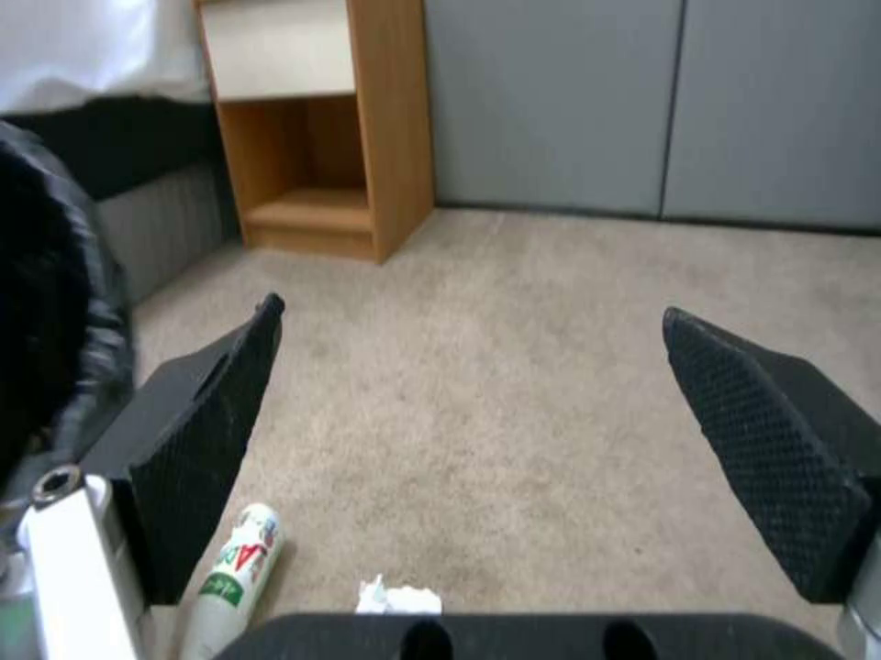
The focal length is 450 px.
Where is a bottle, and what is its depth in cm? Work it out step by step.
Location: (228, 585)
Endpoints: (208, 575), (258, 597)
Size in pixels = √((258 - 208)² + (597 - 575)²) = 55 px
Actual size ≈ 4.6 cm
Distance from the camera = focal length × actual size / size in pixels = 450 × 4.6 / 55 = 37.6 cm
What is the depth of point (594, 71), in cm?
97.5
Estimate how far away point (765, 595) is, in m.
0.365
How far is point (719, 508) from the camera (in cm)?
42.9
